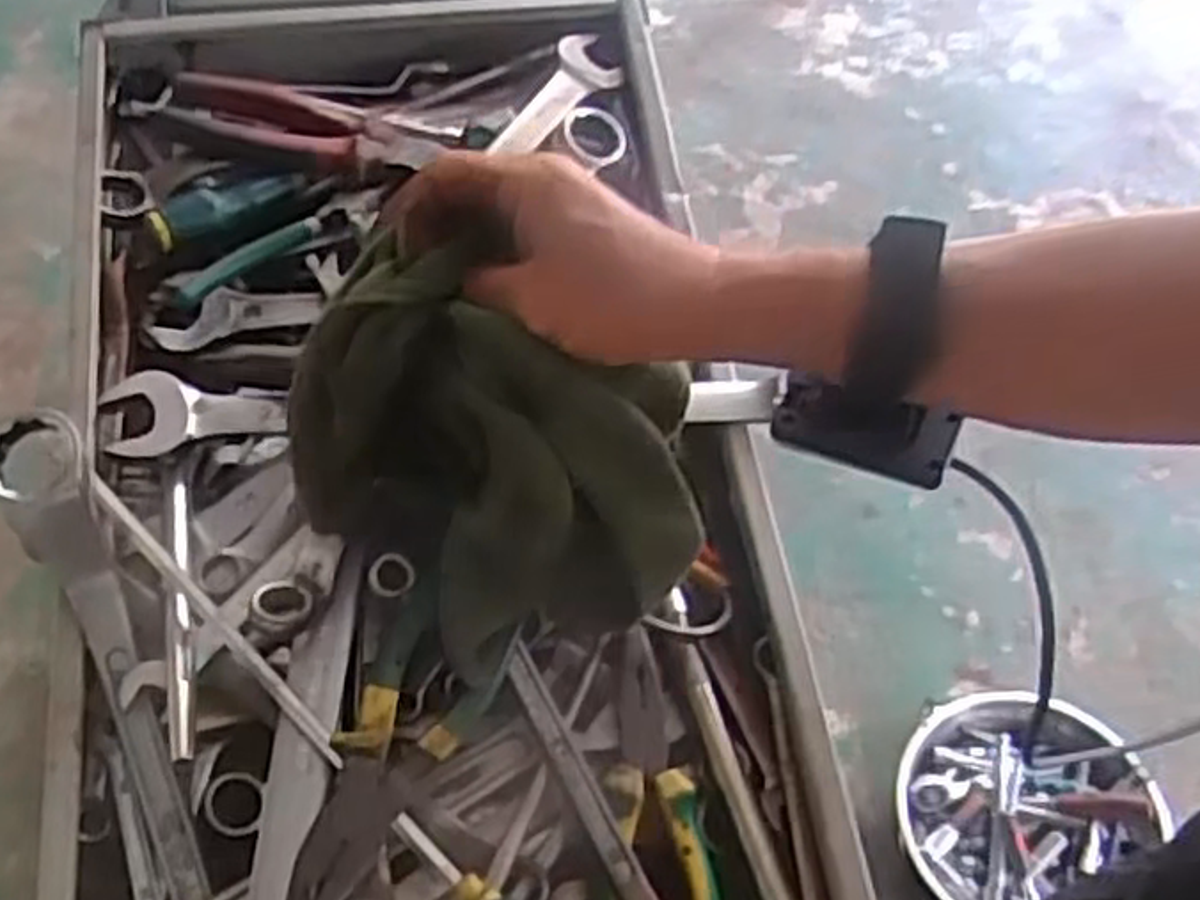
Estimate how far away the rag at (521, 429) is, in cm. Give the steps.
Edge pixels: (299, 355), (675, 589)
True span ≈ 18.0 cm
Apparent span = sqrt((675 - 299)^2 + (589 - 355)^2) = 443 px
Focal length ≈ 1180 px
Distance from the camera = focal length * true span / apparent span = 1180 * 18.0 / 443 = 47.9 cm
